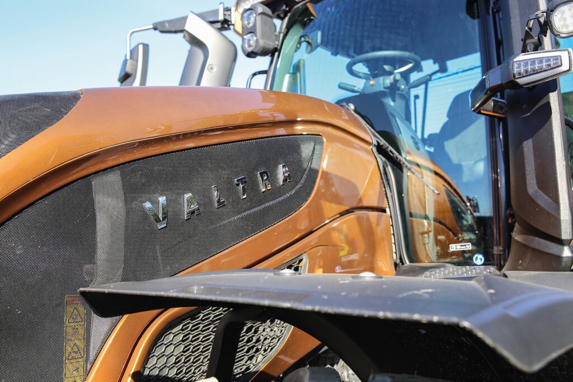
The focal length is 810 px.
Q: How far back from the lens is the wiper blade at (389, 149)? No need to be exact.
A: 142 in
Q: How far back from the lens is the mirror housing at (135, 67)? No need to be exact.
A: 171 in
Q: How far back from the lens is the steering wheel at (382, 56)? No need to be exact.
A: 154 in
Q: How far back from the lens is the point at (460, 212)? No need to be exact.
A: 145 in
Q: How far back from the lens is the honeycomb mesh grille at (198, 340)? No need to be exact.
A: 111 in
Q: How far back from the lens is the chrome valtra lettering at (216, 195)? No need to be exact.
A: 113 in
